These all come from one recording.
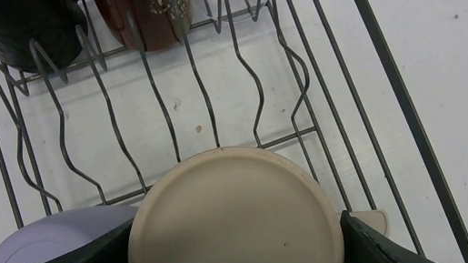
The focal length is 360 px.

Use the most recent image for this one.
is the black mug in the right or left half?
Left.

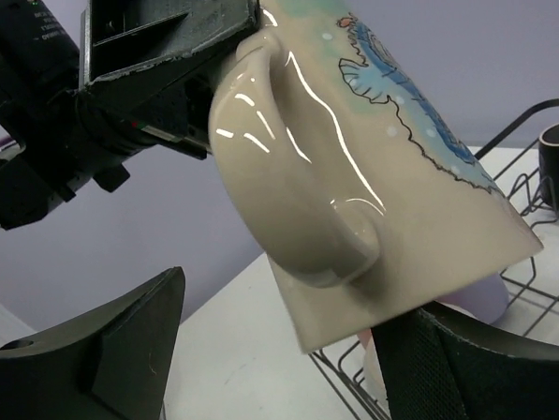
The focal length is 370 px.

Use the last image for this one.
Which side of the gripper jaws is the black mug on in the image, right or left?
Right.

